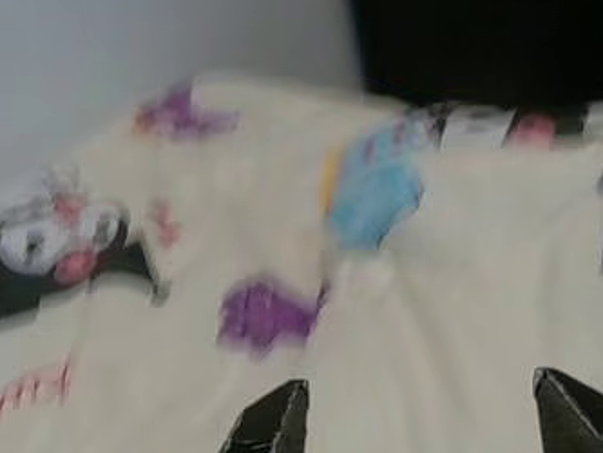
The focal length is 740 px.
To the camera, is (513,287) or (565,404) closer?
(565,404)

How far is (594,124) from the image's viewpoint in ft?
2.003

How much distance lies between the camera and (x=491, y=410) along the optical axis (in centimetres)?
39.6

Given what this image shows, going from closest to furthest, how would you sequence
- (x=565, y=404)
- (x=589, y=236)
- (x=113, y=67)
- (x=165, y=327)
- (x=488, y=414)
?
1. (x=565, y=404)
2. (x=488, y=414)
3. (x=589, y=236)
4. (x=165, y=327)
5. (x=113, y=67)

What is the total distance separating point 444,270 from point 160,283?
273mm

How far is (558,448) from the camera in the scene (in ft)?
0.334

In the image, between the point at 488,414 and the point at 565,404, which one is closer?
the point at 565,404

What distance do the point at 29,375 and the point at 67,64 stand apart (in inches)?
15.77

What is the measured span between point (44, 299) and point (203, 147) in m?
0.247

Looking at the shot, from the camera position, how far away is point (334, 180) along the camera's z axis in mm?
693

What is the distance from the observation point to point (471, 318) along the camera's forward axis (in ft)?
1.479

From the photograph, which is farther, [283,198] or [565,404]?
[283,198]

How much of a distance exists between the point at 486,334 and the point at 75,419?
0.299m

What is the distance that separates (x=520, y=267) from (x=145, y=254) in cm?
35.7

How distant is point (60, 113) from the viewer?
0.858 m

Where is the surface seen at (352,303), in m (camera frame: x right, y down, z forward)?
(0.035, 0.052, 0.497)

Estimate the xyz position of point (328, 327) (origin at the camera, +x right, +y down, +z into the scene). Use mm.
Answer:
(18, 67, 486)

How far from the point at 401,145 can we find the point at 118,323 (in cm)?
28.9

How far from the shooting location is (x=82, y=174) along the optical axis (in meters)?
0.796

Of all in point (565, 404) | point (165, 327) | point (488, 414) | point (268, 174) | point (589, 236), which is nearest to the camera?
point (565, 404)

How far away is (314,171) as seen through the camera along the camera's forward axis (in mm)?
725

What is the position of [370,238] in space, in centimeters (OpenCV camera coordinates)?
(5.0, 0.9, 53.4)

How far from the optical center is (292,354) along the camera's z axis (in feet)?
1.692
